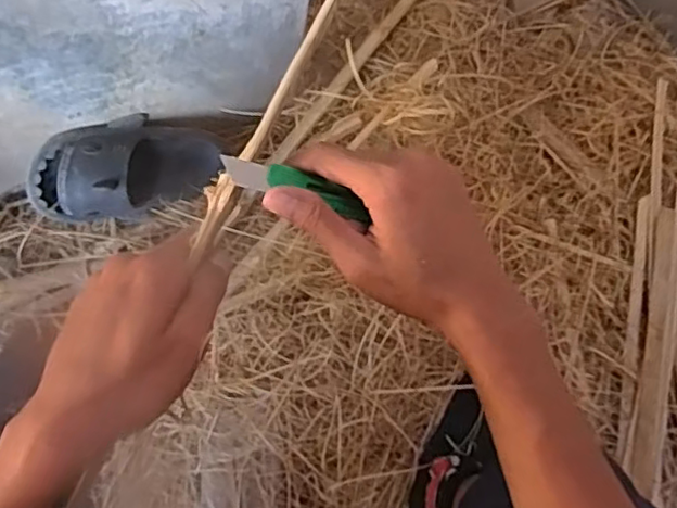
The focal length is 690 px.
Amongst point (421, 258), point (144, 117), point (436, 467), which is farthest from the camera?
point (144, 117)

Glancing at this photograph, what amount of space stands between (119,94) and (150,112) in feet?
0.22

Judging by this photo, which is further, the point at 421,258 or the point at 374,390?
the point at 374,390

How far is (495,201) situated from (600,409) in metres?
0.30

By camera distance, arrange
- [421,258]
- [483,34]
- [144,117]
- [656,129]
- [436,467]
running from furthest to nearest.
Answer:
[483,34] > [656,129] > [144,117] > [436,467] > [421,258]

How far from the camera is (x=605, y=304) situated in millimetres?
978

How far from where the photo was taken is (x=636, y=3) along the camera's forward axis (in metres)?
1.26

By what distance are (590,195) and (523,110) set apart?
0.17m

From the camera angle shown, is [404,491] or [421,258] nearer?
[421,258]

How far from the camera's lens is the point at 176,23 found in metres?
0.80

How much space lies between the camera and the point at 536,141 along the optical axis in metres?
1.08

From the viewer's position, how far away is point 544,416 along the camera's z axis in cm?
38.9

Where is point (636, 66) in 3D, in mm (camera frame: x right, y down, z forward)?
(472, -301, 1124)

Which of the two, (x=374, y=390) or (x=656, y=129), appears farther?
(x=656, y=129)

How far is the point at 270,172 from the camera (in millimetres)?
395

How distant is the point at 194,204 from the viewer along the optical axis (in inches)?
39.35

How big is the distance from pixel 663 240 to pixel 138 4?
0.76 m

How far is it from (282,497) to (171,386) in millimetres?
549

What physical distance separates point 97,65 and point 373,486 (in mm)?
633

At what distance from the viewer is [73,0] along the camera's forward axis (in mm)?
701

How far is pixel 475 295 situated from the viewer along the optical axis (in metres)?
0.39

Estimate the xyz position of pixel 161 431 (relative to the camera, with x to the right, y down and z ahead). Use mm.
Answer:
(-228, 224, 889)

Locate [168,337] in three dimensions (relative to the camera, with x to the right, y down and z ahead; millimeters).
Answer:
(-89, 43, 357)
